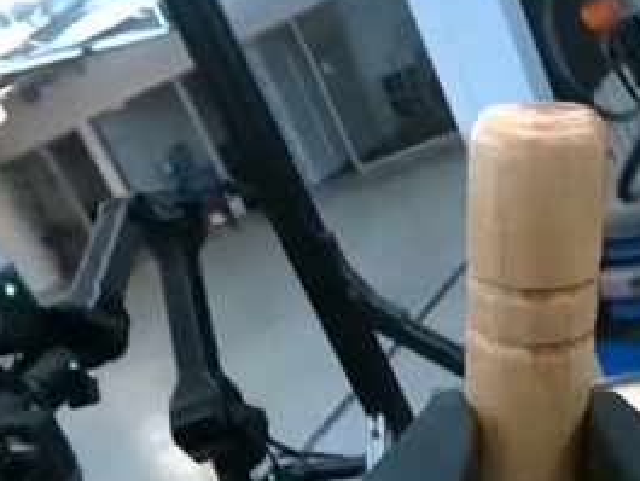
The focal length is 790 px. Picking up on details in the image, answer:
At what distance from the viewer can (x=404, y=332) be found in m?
0.708

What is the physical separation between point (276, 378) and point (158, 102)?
2.075 meters

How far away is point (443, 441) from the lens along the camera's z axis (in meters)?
0.085

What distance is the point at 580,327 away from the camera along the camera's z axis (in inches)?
3.58

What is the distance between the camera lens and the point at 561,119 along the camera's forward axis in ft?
0.277

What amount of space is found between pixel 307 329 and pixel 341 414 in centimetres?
129.7

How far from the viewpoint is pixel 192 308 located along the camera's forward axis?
91.0 centimetres

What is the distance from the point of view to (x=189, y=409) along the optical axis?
2.895ft

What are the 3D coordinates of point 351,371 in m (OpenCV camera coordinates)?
(0.032, 0.126, 0.751)

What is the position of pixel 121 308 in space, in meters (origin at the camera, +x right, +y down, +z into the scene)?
(-0.181, 0.065, 0.765)

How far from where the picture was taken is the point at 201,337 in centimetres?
90.4

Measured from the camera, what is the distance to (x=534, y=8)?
479.8cm

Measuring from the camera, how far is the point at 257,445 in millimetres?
913

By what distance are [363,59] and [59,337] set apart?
5080 millimetres

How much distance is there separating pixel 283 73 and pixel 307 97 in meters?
0.235

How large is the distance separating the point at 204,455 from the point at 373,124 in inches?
193.64

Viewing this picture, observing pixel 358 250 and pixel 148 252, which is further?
pixel 358 250

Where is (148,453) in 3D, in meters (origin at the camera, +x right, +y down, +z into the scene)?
(-0.846, 1.075, 4.040)

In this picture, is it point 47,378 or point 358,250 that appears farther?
point 358,250

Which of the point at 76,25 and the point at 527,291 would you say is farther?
the point at 76,25

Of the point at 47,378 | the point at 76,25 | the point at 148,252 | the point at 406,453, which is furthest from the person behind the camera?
the point at 76,25

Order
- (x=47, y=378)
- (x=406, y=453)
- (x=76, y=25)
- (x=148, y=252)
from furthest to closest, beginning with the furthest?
(x=76, y=25)
(x=148, y=252)
(x=47, y=378)
(x=406, y=453)
